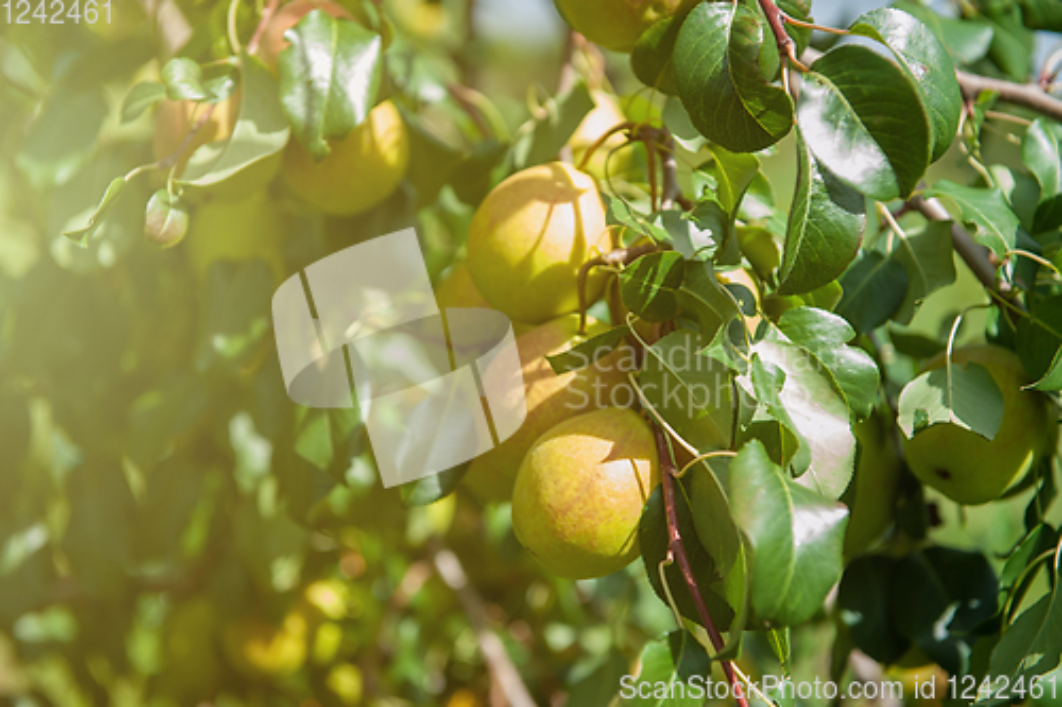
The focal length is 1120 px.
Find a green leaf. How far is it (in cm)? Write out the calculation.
Pixel: (786, 538)
Edge pixels: (755, 440), (810, 616)
Apparent size = √((810 − 755)² + (616 − 440)²) = 184 px
Actual size ≈ 8.0 cm
Distance from the camera = focal length × actual size / apparent size = 1120 × 8.0 / 184 = 48.7 cm
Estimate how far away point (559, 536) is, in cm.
56.9
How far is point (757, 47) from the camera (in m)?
0.54
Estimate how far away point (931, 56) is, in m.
0.55
